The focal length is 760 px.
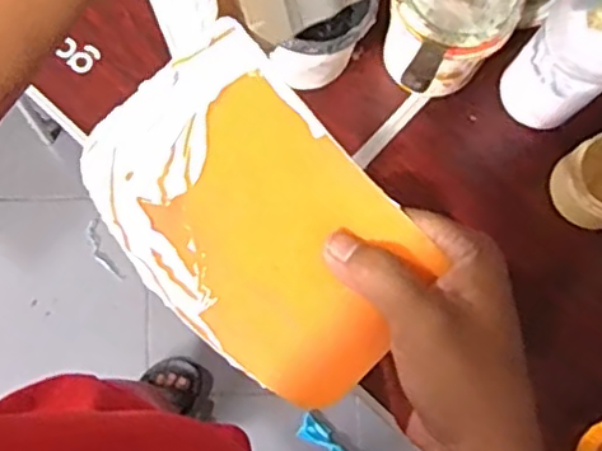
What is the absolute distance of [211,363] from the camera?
1460mm

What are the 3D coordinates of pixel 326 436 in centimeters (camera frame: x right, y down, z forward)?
(4.6, 39.9, 142.4)

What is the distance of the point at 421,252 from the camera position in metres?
0.319

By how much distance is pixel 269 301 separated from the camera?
0.311 meters

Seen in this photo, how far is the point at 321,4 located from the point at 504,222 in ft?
1.854

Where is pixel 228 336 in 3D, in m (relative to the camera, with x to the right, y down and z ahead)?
(-0.030, 0.045, 0.306)

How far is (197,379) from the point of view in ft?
4.646

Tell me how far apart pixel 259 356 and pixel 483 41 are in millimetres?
533

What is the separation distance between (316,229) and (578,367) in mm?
581

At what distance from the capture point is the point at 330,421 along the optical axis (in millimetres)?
1449

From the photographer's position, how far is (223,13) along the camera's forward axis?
30.5 centimetres

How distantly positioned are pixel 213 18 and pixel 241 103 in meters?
0.035

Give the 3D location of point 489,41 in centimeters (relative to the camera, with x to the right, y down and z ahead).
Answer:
(18.0, -17.8, 74.9)

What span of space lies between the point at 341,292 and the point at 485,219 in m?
0.558

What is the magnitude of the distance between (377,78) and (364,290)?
0.600 metres

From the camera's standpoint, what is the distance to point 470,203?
84.8 centimetres

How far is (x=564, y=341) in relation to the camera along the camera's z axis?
0.812 m

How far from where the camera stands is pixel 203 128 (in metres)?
0.307
